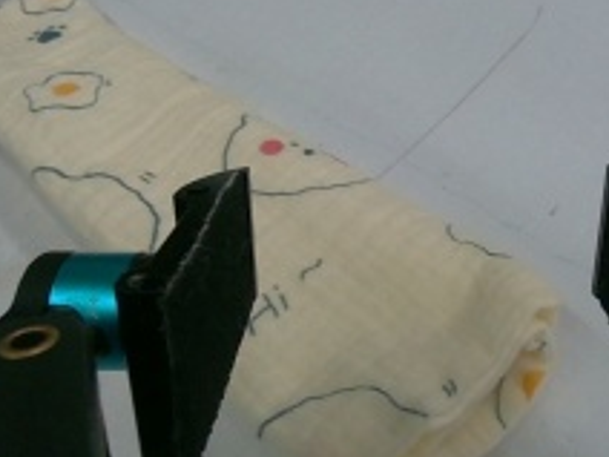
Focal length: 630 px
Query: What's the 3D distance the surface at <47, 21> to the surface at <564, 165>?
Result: 23cm.
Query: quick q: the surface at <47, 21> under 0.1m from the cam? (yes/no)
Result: No.
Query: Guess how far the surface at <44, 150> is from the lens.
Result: 22cm.
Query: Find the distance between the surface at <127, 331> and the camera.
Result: 7cm.
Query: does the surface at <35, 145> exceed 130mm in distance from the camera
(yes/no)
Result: Yes.
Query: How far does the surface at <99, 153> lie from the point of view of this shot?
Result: 22cm.
